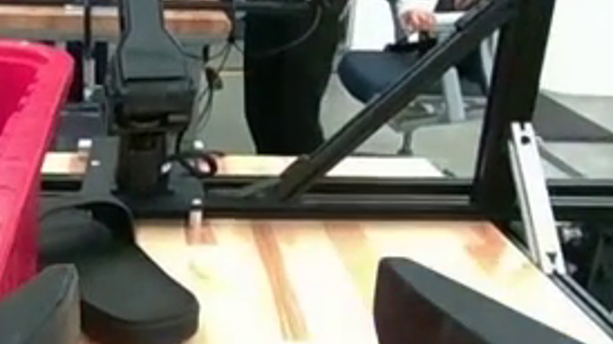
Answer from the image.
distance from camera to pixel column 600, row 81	518.2 cm
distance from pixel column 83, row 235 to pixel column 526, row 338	61.3 cm
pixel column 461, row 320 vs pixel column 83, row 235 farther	pixel column 83, row 235
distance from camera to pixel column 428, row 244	77.0 cm
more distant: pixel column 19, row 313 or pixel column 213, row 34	pixel column 213, row 34
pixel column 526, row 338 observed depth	8.3 cm
